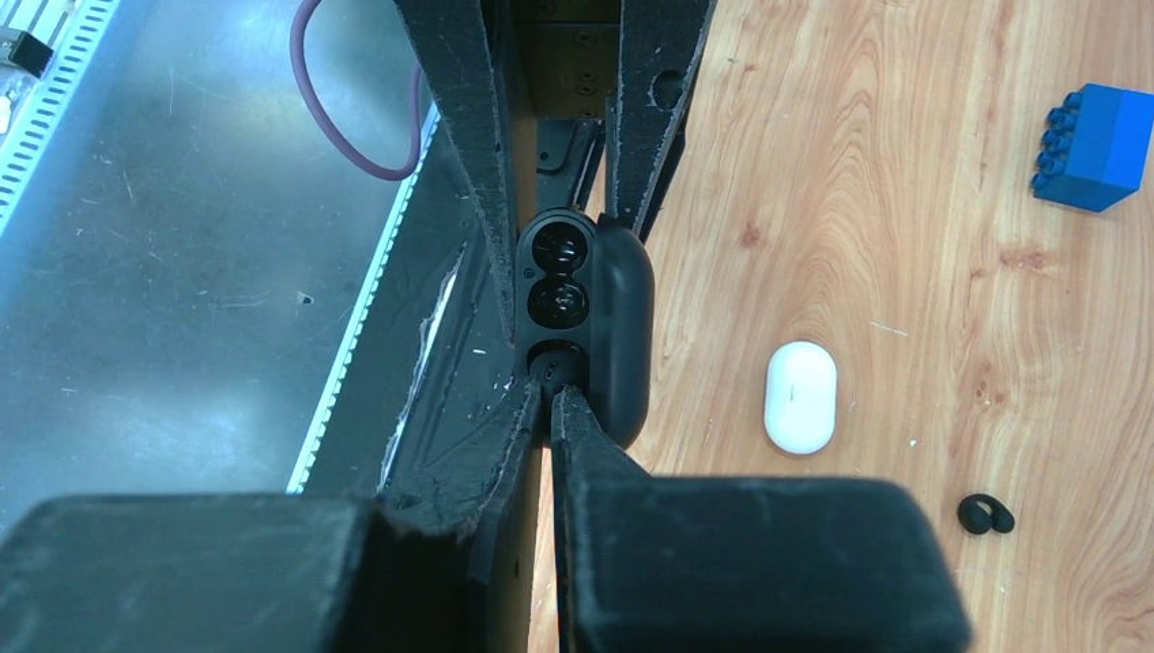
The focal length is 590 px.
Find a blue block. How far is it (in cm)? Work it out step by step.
Location: (1096, 139)
Endpoints: (1081, 207), (1107, 87)
Size in pixels = sqrt((1107 - 1081)^2 + (207 - 87)^2) = 123 px
Actual size ≈ 7.0 cm
Depth = focal length * actual size / size in pixels = 590 * 7.0 / 123 = 33.6 cm
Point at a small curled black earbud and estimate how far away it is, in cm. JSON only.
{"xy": [983, 516], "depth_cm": 32.7}
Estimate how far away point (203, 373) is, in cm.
42.8
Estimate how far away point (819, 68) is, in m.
0.42
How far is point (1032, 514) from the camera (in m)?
0.33
